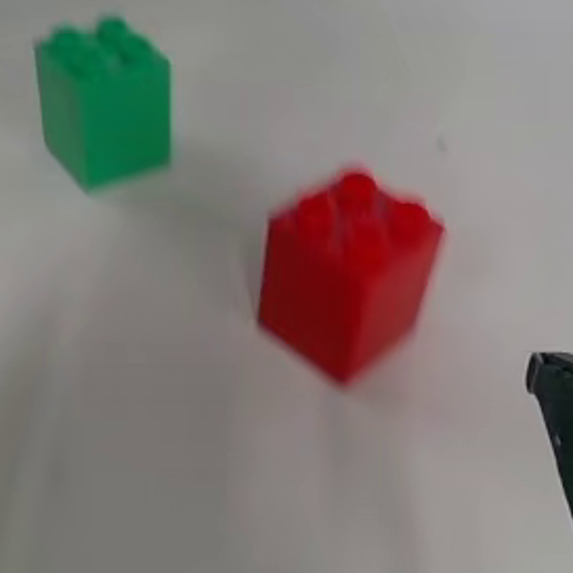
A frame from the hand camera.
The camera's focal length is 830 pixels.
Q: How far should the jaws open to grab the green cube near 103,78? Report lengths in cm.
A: 4.1 centimeters.
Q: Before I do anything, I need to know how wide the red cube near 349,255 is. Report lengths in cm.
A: 4.5 centimeters.
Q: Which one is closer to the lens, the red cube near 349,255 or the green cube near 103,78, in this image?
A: The red cube.
